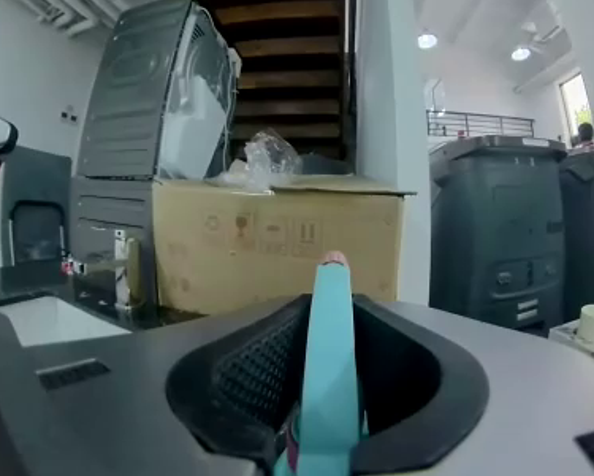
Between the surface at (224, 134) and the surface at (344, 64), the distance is 1.16 m.
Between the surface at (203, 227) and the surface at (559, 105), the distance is 3.26 m.
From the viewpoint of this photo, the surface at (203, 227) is 0.48 m away.
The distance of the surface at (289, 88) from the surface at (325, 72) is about 0.35 m.
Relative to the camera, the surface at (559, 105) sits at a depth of 1.31 m.
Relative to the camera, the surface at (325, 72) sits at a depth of 1.67 m.
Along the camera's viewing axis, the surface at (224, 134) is 1.12 m out.
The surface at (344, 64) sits 1.51 m from the camera.
